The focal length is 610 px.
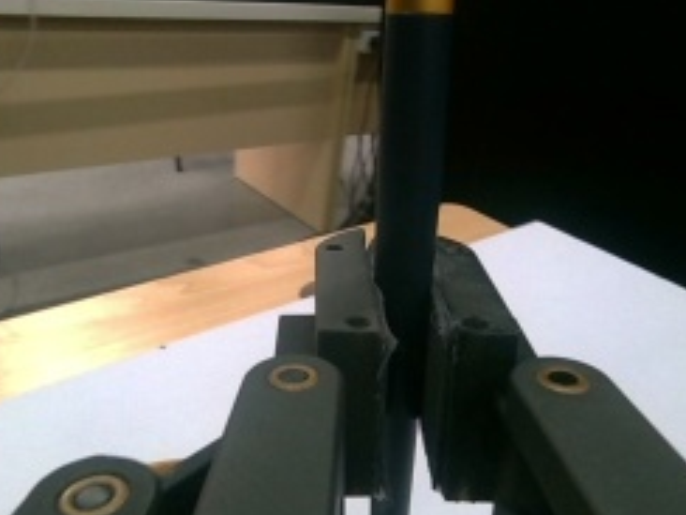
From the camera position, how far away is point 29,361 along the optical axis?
360mm

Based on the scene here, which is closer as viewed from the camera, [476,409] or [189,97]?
[476,409]

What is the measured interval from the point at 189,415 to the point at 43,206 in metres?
1.96

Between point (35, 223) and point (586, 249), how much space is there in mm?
1817

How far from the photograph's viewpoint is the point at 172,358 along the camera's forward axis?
350 mm

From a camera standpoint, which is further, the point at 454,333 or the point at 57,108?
the point at 57,108

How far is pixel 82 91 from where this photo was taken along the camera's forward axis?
141.5cm

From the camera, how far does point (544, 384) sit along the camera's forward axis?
0.07m

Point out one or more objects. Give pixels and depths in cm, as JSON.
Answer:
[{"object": "thin dark pencil", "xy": [411, 195], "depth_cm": 8.7}]

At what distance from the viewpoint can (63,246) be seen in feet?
5.97

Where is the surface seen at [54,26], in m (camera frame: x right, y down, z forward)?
(-0.623, -0.497, 1.314)

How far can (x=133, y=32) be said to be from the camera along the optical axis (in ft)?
4.69

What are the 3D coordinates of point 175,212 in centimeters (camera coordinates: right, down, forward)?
(-58.1, -15.4, 211.0)

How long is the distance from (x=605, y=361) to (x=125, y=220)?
6.066 feet

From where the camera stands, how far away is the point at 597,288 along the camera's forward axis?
0.49m

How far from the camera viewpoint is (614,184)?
1063 mm

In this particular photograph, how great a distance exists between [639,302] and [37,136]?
52.89 inches

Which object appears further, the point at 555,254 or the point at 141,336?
the point at 555,254
